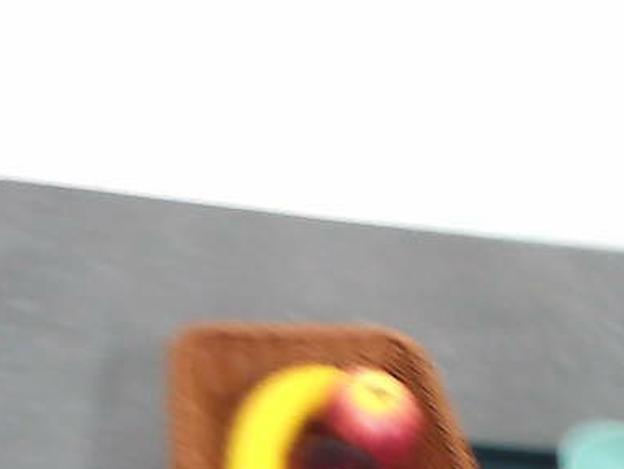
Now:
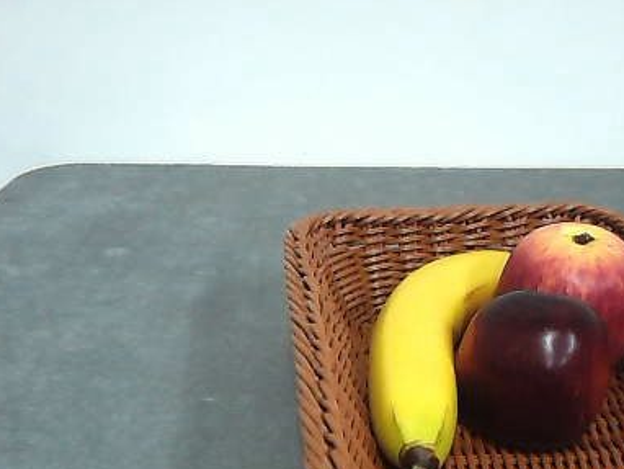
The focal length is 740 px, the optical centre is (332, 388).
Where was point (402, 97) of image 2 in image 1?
[280, 159]
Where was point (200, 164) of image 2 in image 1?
[97, 191]
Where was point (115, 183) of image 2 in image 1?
[18, 211]
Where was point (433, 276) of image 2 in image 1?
[277, 399]
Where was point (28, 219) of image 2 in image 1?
out of view
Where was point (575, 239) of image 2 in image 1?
[373, 392]
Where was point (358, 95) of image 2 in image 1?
[242, 154]
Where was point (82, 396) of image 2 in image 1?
out of view
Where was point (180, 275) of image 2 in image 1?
[82, 338]
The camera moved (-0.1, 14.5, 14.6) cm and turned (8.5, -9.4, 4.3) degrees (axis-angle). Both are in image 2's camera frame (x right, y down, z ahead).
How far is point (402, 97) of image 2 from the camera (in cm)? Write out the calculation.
Same point in image 1: (280, 159)
Lens distortion: small
Without the rotation = (280, 159) rotated by (-8.5, 9.4, -4.3) degrees = (389, 275)
Parallax in y = 275 - 97 = 178 px
Pixels from centre = 275 - 388 = -113 px
Depth = (focal length · move down - pixels from centre · move ahead) / parallax = (740 · 14.5 - (-113) · 14.6) / 178 = (10730 - (-1649.8)) / 178 = 12379.8 / 178 = 69.5 cm
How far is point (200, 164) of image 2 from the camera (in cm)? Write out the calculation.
Same point in image 1: (97, 191)
Lens distortion: small
Without the rotation = (97, 191) rotated by (-8.5, 9.4, -4.3) degrees = (220, 323)
Parallax in y = 323 - 164 = 159 px
Pixels from centre = 323 - 388 = -65 px
Depth = (focal length · move down - pixels from centre · move ahead) / parallax = (740 · 14.5 - (-65) · 14.6) / 159 = (10730 - (-949)) / 159 = 11679 / 159 = 73.5 cm
